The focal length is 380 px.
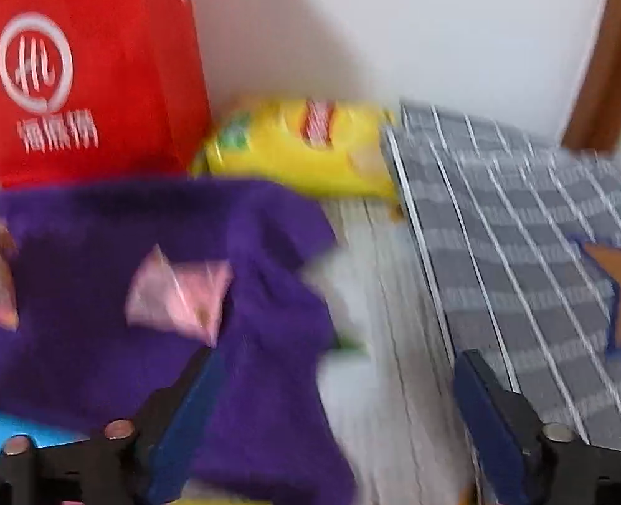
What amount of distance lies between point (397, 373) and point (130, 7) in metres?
0.288

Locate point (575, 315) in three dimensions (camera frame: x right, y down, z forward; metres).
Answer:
(0.192, 0.046, 0.228)

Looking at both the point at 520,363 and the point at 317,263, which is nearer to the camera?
the point at 520,363

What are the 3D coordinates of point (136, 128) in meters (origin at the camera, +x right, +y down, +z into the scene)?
(-0.133, -0.093, 0.259)

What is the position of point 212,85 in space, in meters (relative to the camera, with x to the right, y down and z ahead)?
(-0.103, -0.170, 0.360)

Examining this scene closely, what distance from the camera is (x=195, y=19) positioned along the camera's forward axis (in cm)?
30.7

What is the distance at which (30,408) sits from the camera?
19.5cm

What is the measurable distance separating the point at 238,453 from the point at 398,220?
0.225 metres

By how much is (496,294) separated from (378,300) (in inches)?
3.22

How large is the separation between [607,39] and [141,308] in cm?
52.8

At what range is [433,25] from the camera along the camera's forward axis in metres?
0.319

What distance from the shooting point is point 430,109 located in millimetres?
375

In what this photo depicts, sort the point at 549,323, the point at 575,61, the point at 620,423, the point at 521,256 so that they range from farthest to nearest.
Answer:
1. the point at 575,61
2. the point at 521,256
3. the point at 549,323
4. the point at 620,423

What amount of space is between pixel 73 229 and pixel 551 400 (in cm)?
39.4

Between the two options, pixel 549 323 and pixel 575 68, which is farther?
pixel 575 68

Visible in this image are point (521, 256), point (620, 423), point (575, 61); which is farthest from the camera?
point (575, 61)

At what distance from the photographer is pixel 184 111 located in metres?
0.288

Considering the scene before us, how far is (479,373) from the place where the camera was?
0.300 ft

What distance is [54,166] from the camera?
0.935 ft

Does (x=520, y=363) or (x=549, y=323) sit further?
(x=549, y=323)

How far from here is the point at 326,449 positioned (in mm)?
187

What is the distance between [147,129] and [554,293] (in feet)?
1.076

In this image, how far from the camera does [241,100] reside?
35.8 centimetres
